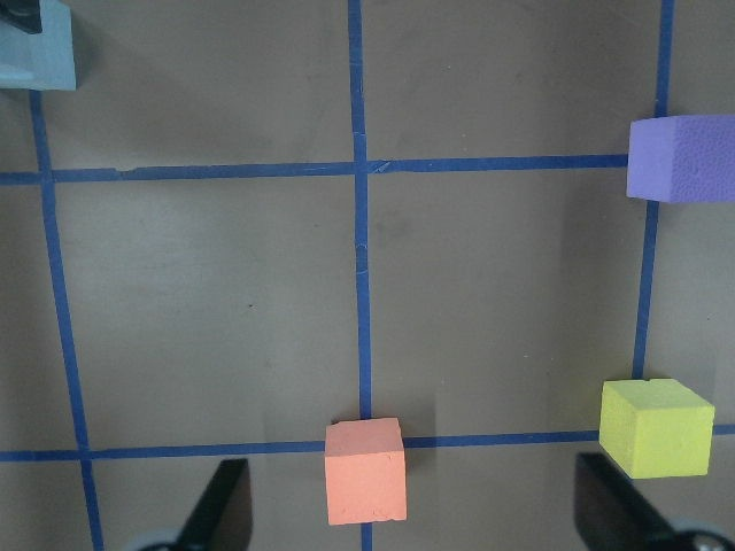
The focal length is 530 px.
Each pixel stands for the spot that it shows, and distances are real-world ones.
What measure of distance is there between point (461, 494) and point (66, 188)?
1.378 ft

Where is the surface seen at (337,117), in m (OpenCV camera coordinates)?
(-0.025, -0.122, 0.412)

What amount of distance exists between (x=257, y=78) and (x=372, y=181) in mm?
116

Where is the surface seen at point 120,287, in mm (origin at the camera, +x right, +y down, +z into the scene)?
(-203, 10, 434)

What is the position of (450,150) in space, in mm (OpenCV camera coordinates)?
(63, -98, 419)

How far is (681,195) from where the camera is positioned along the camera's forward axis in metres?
0.367

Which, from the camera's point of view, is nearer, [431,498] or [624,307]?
[624,307]

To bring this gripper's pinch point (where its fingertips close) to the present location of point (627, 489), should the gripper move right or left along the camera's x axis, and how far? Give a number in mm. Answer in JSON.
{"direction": "right", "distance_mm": 47}

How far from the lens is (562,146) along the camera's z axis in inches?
16.58

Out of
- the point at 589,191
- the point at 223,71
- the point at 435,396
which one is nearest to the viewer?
the point at 223,71

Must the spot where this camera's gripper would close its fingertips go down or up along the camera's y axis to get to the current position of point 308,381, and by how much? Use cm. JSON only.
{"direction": "down", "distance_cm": 3.3}

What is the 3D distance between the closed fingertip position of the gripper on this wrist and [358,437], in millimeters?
282

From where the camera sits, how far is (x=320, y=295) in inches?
17.34

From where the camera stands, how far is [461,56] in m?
0.405

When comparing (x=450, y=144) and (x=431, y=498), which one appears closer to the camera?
(x=450, y=144)

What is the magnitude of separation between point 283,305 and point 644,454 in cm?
30.5

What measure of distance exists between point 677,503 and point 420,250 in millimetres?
339

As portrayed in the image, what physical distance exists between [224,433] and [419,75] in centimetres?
33.7

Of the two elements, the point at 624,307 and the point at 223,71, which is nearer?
the point at 223,71

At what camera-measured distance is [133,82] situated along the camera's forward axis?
0.402 meters

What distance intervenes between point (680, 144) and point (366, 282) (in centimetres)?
24.6

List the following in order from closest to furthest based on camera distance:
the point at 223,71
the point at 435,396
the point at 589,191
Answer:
the point at 223,71, the point at 589,191, the point at 435,396

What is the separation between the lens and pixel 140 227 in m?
0.424

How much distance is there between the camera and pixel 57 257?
1.402 feet

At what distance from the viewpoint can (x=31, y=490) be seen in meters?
0.468

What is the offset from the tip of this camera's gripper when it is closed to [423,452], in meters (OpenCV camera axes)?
(0.035, 0.099, 0.311)

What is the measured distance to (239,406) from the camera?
45.8 centimetres
